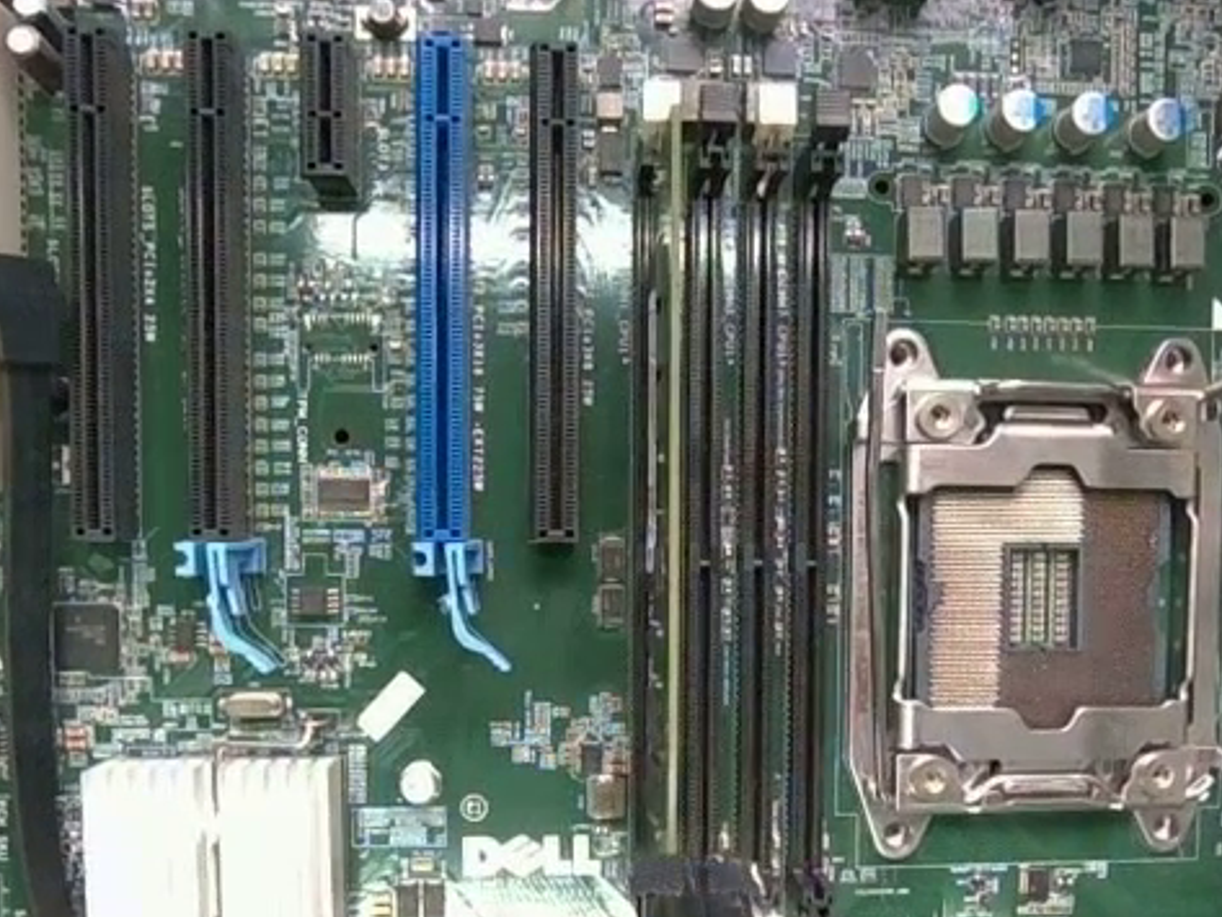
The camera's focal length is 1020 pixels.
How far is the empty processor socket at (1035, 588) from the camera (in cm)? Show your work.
Actual span ~ 8.3 cm
Opposite edges: (1034, 385), (1037, 808)
Span in pixels = sqrt((1037 - 1034)**2 + (808 - 385)**2) = 423 px
Distance from the camera = focal length * actual span / span in pixels = 1020 * 8.3 / 423 = 20.0 cm
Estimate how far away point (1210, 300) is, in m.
0.202
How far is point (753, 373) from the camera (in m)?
0.194
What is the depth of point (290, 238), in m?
0.188
